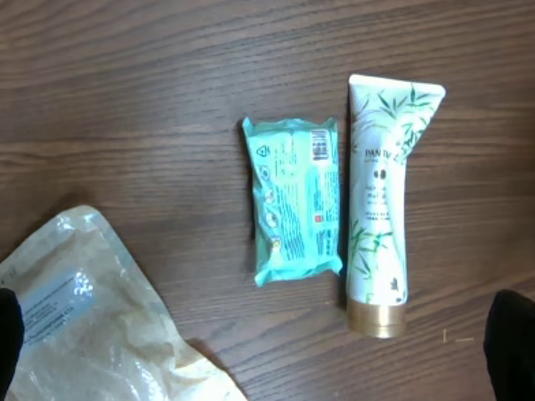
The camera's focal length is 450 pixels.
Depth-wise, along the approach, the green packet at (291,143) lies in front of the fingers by 24.5 centimeters.
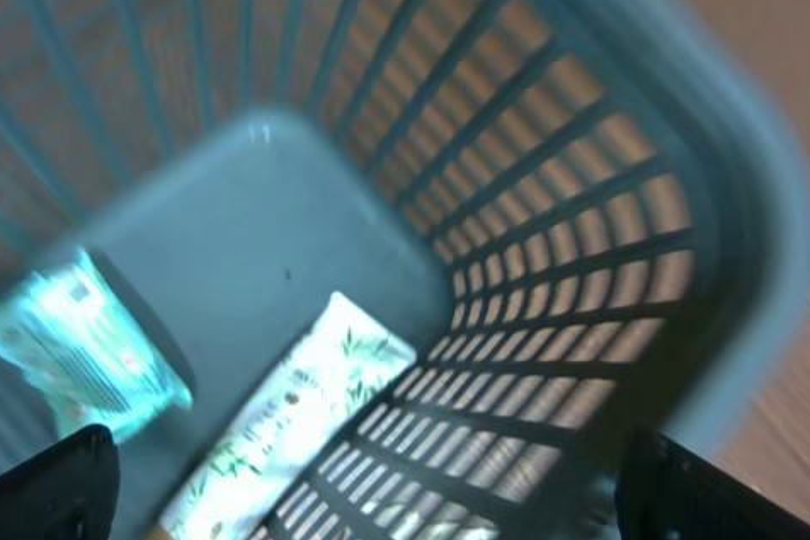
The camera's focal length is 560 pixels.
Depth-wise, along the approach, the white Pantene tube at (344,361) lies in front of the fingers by 23.1 centimeters.
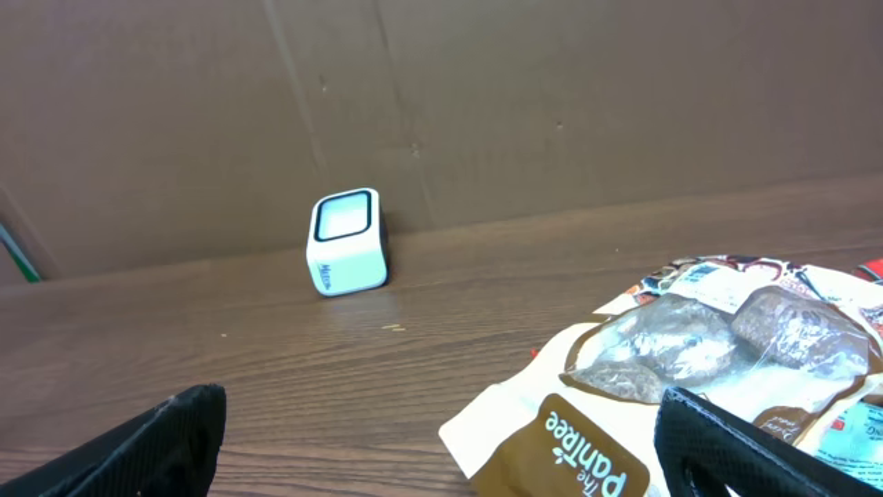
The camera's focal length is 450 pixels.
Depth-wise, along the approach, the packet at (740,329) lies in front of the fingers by 12.6 centimeters.
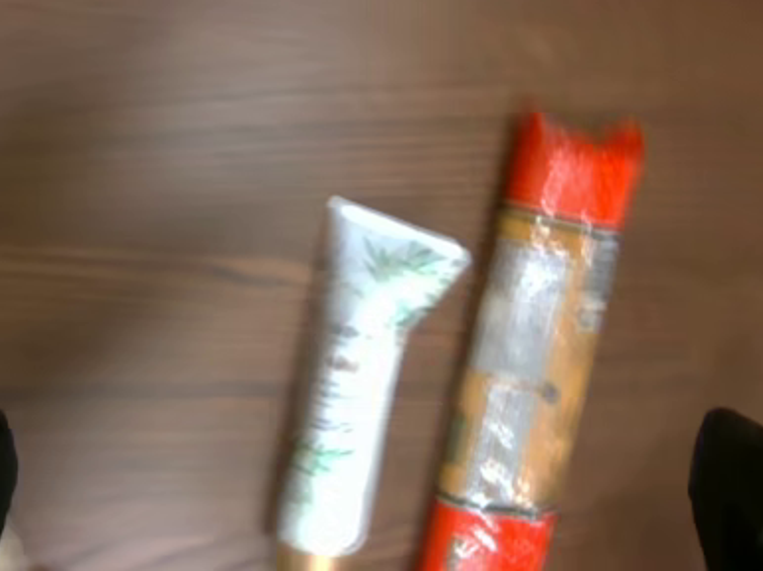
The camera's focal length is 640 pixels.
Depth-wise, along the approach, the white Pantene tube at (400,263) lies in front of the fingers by 23.7 centimeters.
